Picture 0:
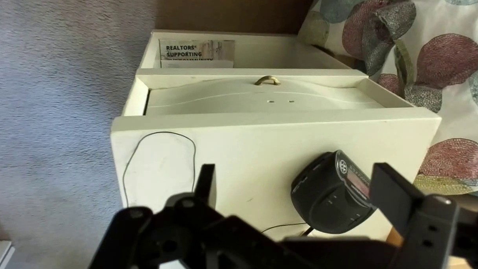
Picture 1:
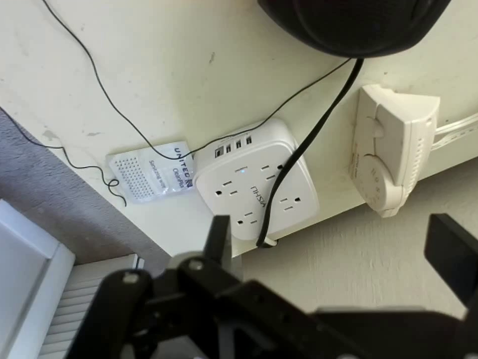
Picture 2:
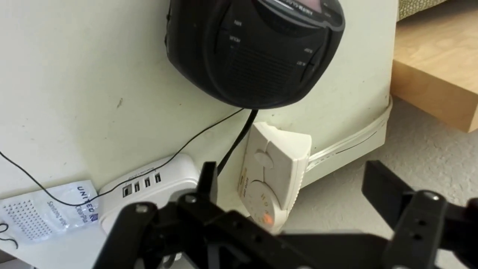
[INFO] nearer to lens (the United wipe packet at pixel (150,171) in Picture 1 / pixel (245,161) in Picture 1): pixel (245,161) in Picture 1
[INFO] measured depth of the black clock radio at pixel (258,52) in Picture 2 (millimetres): 201
